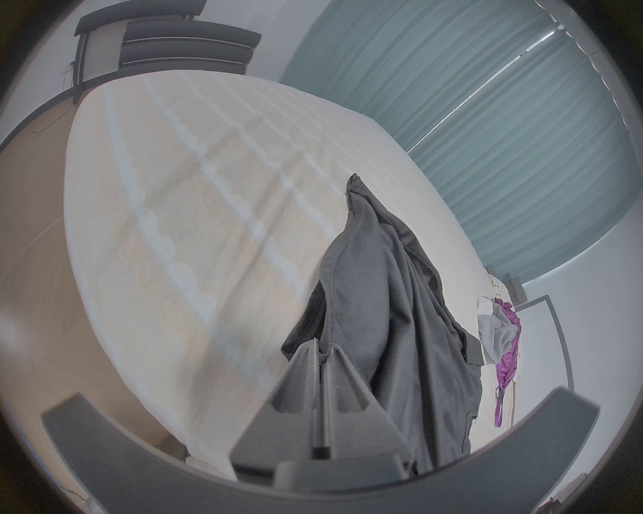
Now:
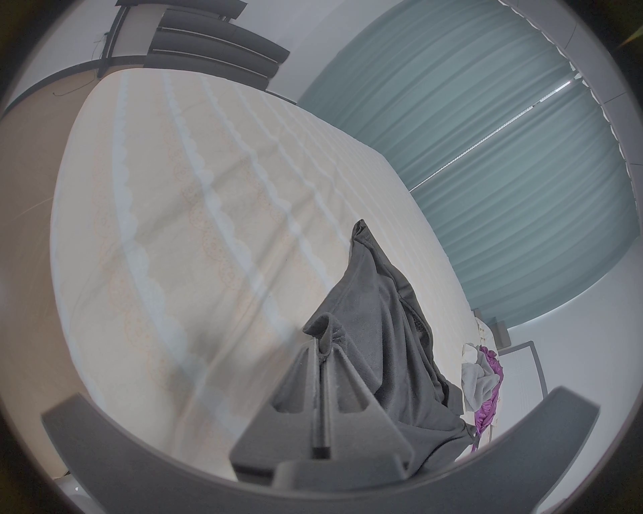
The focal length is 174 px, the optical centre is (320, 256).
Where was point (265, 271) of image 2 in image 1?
[263, 219]
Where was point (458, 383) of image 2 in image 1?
[476, 334]
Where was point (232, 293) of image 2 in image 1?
[235, 238]
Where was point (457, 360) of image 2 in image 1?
[472, 311]
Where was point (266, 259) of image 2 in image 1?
[263, 209]
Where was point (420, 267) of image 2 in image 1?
[423, 220]
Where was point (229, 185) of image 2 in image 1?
[222, 154]
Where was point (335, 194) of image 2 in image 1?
[324, 154]
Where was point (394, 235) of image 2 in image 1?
[391, 190]
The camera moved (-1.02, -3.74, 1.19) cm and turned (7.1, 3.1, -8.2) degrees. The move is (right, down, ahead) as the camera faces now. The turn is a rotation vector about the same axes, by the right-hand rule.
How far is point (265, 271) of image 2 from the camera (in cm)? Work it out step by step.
Match in image 1: (263, 219)
Lens distortion: small
Corrected for the turn = (263, 219) rotated by (-7.1, -3.1, 8.2) degrees = (258, 232)
Shift in y = 232 - 271 = -39 px
Pixels from centre = 232 - 256 = -24 px
Depth = (focal length * move down - pixels from centre * move ahead) / shift = (174 * (-3.74) - (-24) * 1.19) / (-39) = (-650.76 - (-28.56)) / (-39) = -622.2 / (-39) = 16.0 cm
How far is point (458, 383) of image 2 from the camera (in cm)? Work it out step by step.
Match in image 1: (476, 334)
Lens distortion: too large to triangulate
Depth by eye ≈ 34.9 cm
